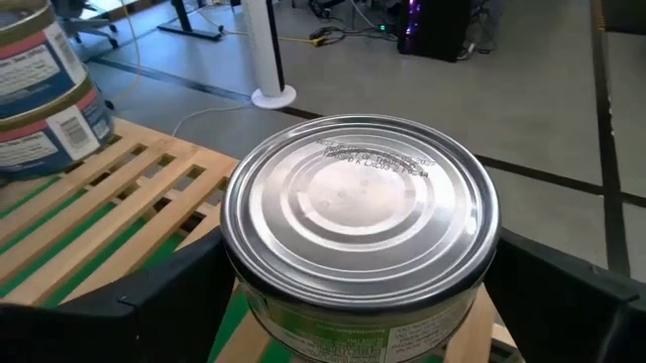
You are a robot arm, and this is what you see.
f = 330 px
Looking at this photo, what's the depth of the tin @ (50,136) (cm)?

20 centimetres.

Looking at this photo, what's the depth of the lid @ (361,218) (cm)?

9 centimetres.

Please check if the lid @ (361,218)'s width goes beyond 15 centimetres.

No.

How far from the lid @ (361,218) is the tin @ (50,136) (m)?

0.21 metres.

